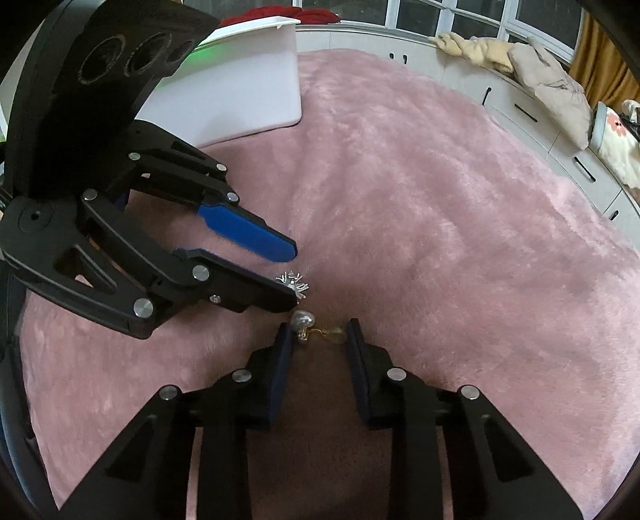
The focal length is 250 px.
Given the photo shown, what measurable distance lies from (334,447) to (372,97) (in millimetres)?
276

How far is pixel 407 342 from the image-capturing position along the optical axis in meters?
0.10

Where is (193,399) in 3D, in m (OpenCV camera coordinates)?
(-0.042, 0.044, 0.064)

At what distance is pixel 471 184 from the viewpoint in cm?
14.1

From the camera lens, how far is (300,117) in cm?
19.0

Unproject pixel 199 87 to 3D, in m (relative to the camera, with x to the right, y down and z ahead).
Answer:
(-0.093, -0.137, 0.134)

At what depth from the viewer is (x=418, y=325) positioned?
105 millimetres

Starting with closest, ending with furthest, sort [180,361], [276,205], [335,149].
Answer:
[180,361]
[276,205]
[335,149]

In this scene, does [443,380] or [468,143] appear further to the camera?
[468,143]

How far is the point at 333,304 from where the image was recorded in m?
0.12

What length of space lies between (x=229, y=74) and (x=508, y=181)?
9.03 inches

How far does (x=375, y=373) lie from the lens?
80 millimetres

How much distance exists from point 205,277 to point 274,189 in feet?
0.28

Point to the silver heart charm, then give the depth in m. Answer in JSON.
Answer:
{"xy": [302, 320], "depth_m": 0.113}

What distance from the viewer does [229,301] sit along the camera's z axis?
0.329ft

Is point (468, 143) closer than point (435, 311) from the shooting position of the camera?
No

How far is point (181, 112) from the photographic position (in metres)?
0.15
